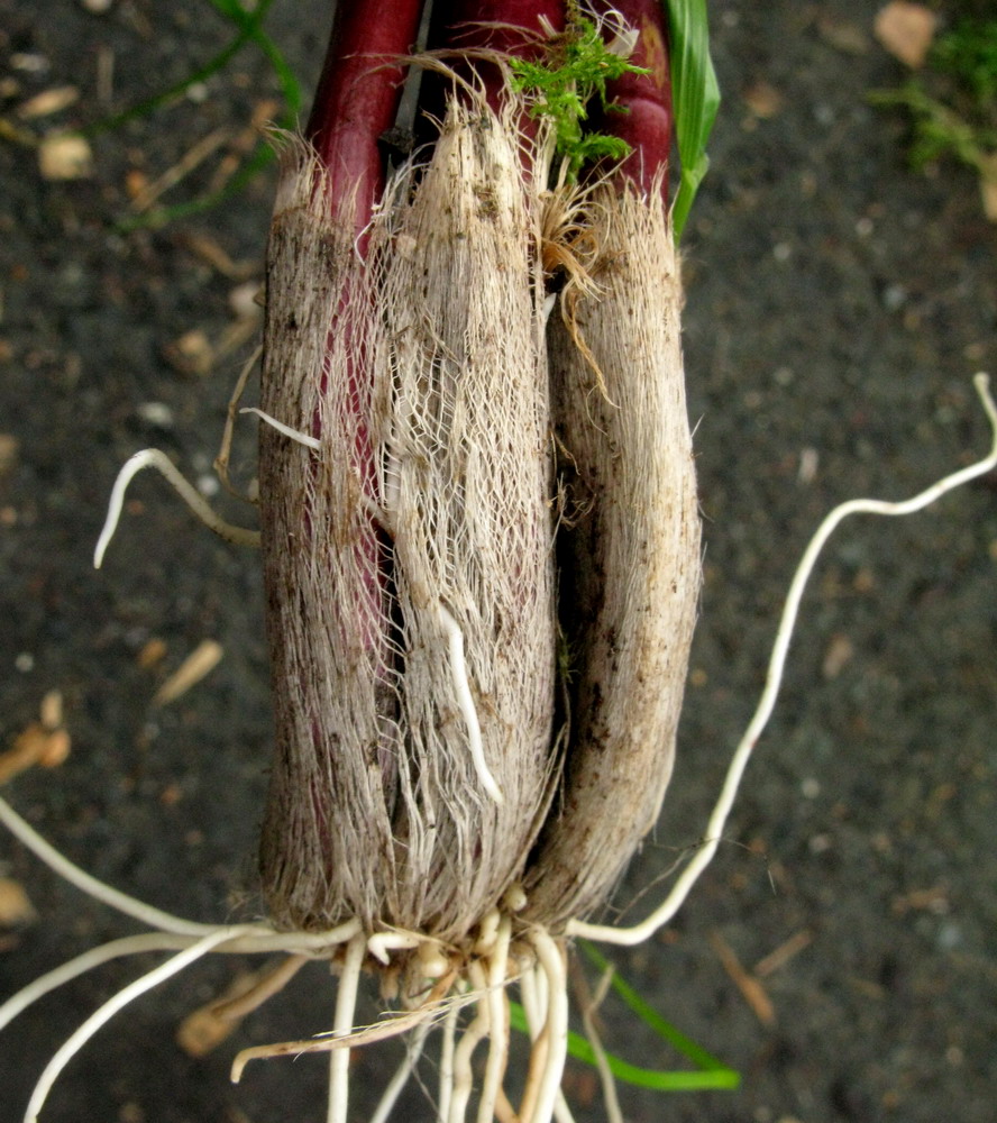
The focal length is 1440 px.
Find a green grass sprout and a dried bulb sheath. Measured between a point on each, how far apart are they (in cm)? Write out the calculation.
Green grass sprout: pixel (664, 1030), depth ≈ 18.0 cm
Dried bulb sheath: pixel (406, 544), depth ≈ 13.8 cm
Offset in the image plane ≈ 6.7 cm
Depth offset = 18.0 - 13.8 = 4.2 cm
Straight-line distance = √(offset in the image plane² + depth offset²) = √(6.7² + 4.2²) = 7.9 cm
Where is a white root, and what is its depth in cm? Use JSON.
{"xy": [468, 703], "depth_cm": 13.7}
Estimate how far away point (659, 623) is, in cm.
14.5
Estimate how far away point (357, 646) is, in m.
0.140
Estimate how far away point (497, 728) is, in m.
0.143
